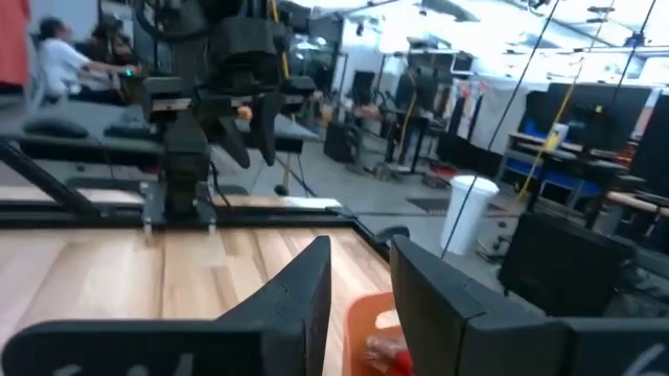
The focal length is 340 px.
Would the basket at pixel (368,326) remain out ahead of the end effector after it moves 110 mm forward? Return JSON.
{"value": true}

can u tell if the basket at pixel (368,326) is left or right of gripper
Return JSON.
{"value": "right"}

